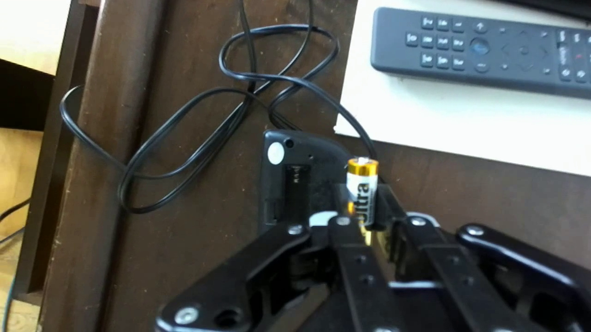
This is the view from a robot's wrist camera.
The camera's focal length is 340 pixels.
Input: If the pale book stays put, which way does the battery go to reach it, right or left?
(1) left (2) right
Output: (2)
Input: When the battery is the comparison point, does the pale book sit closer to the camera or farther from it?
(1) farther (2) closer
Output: (1)
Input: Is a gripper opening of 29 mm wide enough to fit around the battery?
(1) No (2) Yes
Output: (2)
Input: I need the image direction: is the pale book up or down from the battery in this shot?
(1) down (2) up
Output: (2)
